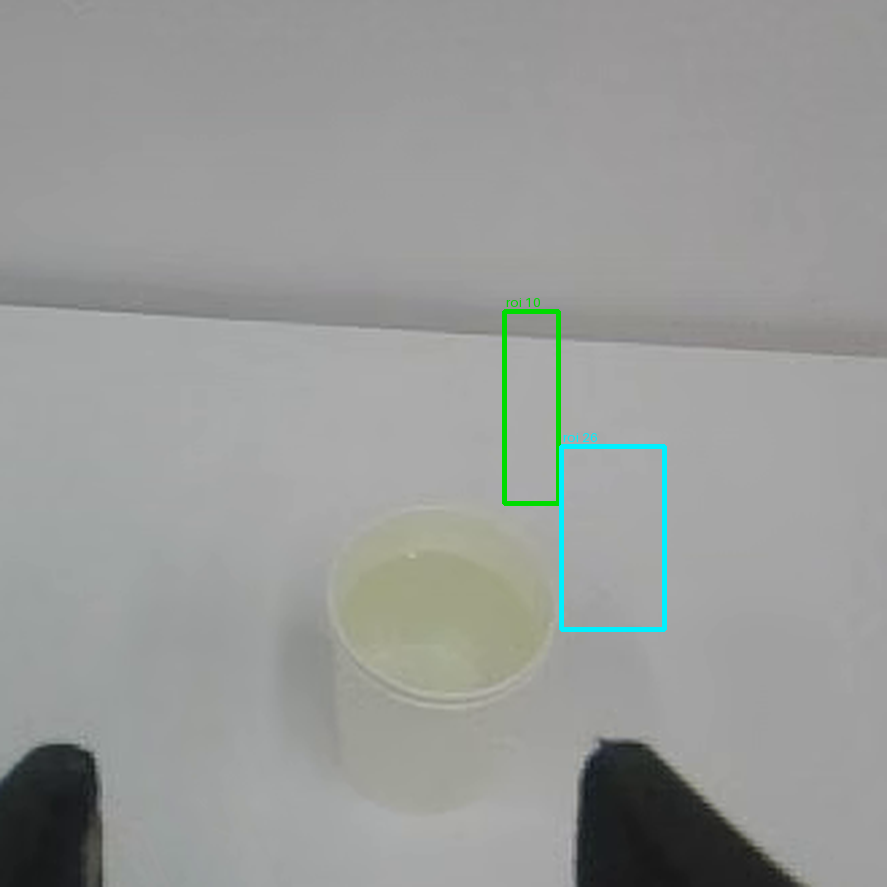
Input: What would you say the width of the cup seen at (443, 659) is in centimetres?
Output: 6.4
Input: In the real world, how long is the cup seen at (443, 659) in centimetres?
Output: 10.2
